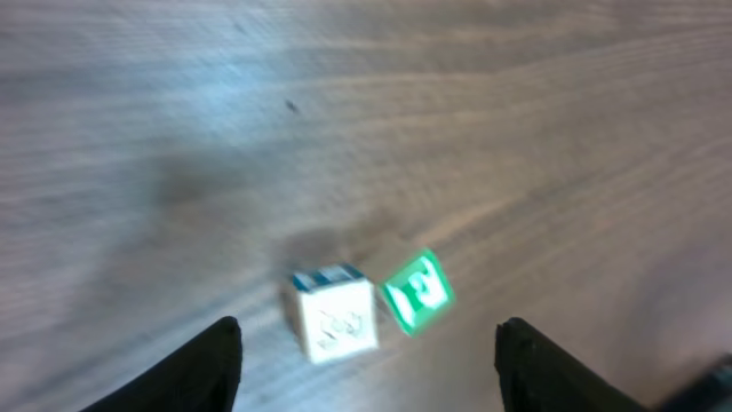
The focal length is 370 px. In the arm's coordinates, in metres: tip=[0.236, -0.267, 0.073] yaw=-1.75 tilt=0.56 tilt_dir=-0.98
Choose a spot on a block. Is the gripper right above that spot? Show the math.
Block: pixel (403, 268)
Going straight down, the gripper lands at: (293, 271)
Offset right in the picture ≈ 0.042 m
Offset up in the picture ≈ 0.003 m
Picture right, in the arm's axes = (cos(yaw), sin(yaw)) = (cos(-1.75), sin(-1.75)) = (-0.178, -0.984)
Picture up, in the arm's axes = (-sin(yaw), cos(yaw)) = (0.984, -0.178)
Move = offset right × picture right + offset up × picture up = 0.042 × (-0.178, -0.984) + 0.003 × (0.984, -0.178) = (-0.005, -0.042) m
Target = tip + move = (0.236, -0.267) + (-0.005, -0.042) = (0.231, -0.309) m
Distance to move = √((-0.005)² + (-0.042)²) = 0.042 m
Lined up (within 0.02 m)? 0.042 ≥ 0.02, so no
